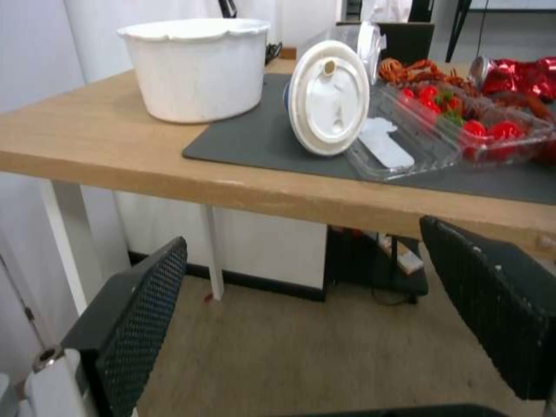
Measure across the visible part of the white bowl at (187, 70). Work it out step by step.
Actual size ≈ 18.3 cm
Endpoints: (135, 70), (263, 70)
Size in the image = 263 − 135 = 128 px
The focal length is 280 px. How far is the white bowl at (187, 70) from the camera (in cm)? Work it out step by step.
Distance = focal length × actual size ÷ size in the image = 280 × 18.3 ÷ 128 = 40.0 cm
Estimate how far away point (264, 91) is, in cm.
53.0
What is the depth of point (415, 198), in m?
0.258
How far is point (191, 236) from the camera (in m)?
1.189
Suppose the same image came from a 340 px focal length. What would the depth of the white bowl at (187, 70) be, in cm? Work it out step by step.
Distance = focal length × actual size ÷ size in the image = 340 × 18.3 ÷ 128 = 48.6 cm
